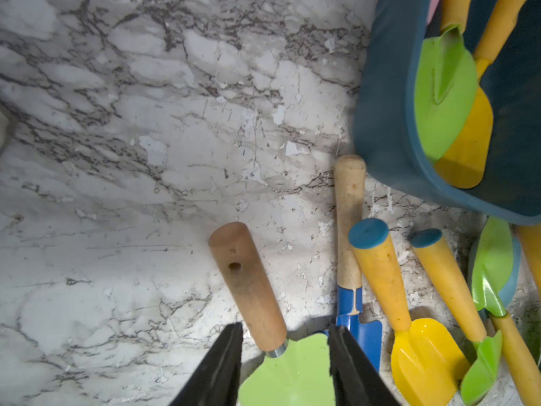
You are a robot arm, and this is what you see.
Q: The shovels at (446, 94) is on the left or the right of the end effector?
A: right
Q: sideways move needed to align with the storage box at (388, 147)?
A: right by 6.3 centimeters
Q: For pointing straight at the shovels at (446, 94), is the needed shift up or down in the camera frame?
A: up
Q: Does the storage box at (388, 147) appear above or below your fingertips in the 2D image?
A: above
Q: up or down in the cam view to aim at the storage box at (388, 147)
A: up
